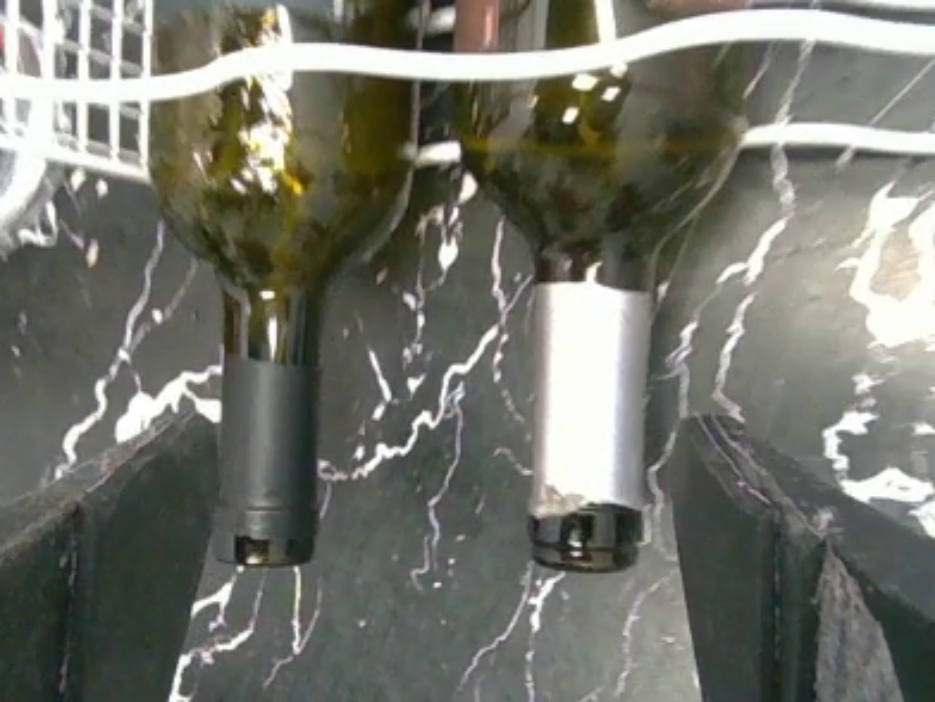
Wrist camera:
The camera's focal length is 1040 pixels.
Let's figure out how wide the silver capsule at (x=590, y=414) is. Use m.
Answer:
0.027 metres
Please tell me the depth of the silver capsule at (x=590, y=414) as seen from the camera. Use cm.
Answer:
25.1 centimetres
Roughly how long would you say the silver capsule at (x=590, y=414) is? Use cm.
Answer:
5.4 centimetres
